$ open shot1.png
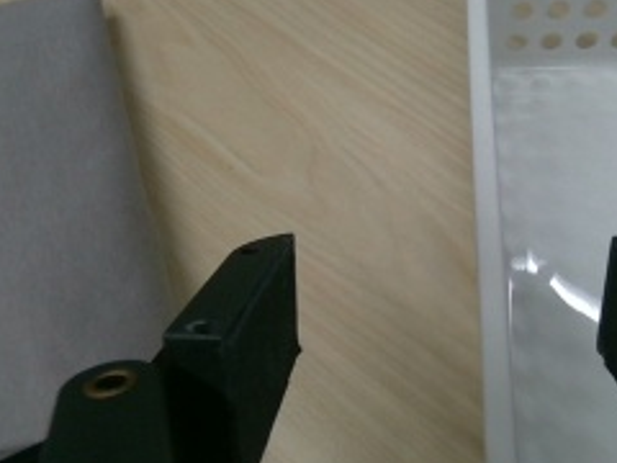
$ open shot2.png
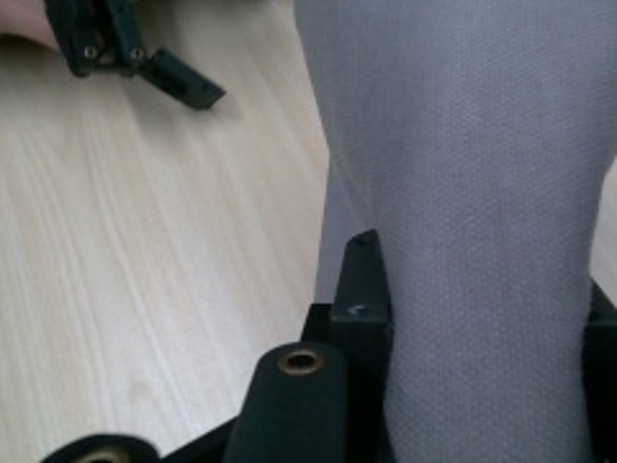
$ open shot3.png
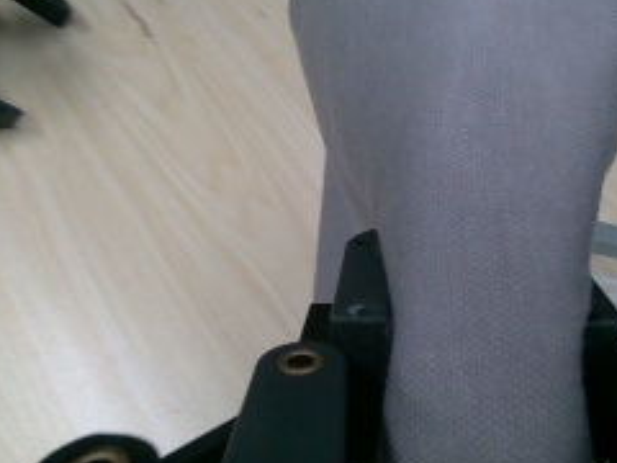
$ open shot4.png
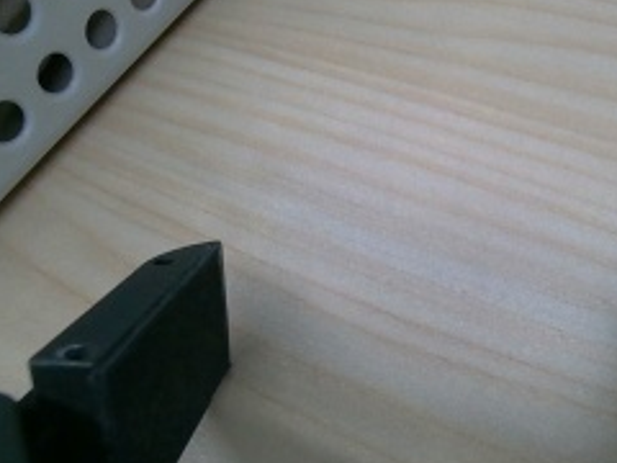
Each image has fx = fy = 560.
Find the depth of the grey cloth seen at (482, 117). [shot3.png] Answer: roughly 3.0 in
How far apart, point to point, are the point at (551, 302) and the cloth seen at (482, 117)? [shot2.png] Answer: roughly 1.0 in
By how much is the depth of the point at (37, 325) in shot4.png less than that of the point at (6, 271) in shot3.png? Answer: 9.5 in
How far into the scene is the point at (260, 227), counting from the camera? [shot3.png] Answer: roughly 14.0 in
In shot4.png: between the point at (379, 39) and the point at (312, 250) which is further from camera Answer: the point at (379, 39)
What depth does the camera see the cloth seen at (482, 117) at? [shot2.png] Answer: roughly 2.8 in
